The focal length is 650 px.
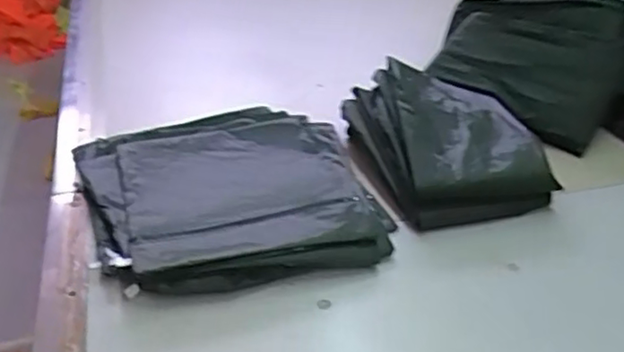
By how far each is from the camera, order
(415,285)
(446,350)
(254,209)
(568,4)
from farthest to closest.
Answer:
(568,4) → (254,209) → (415,285) → (446,350)

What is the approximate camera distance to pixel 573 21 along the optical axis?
3.779 feet

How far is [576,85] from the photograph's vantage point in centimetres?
106.5

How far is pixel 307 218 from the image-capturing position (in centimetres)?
74.5

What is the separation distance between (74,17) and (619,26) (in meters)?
1.049

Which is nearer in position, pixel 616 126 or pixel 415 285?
pixel 415 285

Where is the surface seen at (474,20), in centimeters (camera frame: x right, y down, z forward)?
(29.2, -27.9, 116.4)

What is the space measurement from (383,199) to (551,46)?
499 millimetres

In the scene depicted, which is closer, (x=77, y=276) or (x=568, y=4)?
(x=77, y=276)

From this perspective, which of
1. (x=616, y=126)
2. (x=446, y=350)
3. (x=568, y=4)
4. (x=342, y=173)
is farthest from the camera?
(x=568, y=4)

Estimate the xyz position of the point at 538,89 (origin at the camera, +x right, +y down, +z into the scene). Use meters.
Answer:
(0.381, -0.146, 1.092)

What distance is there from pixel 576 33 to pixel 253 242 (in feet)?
2.380

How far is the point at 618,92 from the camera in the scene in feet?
3.317

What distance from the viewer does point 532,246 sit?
2.449 ft

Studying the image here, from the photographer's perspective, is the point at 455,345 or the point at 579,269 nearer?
the point at 455,345

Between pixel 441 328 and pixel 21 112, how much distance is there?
94.87 inches

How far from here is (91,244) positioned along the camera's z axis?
2.424ft

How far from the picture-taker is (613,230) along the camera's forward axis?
767mm

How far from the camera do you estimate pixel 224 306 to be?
26.21 inches

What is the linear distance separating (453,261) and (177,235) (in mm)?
310

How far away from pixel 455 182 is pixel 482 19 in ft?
1.611

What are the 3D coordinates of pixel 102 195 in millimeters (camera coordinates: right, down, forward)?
(-261, 24, 810)

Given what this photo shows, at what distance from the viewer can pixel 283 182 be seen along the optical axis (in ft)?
2.732
